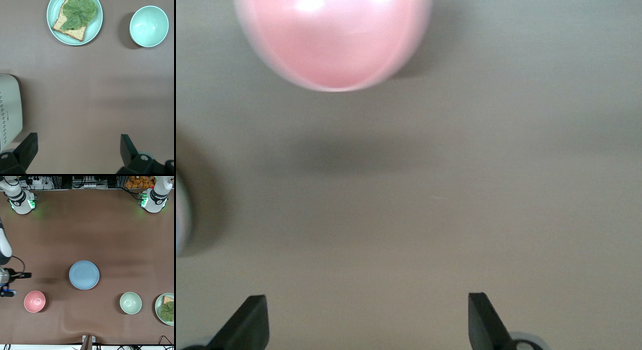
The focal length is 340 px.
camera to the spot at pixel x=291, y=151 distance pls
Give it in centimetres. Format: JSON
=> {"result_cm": 36.2}
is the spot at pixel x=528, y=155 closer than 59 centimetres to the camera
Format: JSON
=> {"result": true}
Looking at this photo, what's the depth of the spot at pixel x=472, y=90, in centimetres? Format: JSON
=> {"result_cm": 32.1}
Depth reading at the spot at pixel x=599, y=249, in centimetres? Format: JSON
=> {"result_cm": 38.2}
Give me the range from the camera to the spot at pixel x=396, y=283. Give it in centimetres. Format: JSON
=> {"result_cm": 42.9}
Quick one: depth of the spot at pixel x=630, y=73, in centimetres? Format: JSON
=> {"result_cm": 30.5}
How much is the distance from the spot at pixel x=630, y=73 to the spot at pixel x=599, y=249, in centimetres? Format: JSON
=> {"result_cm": 18.8}
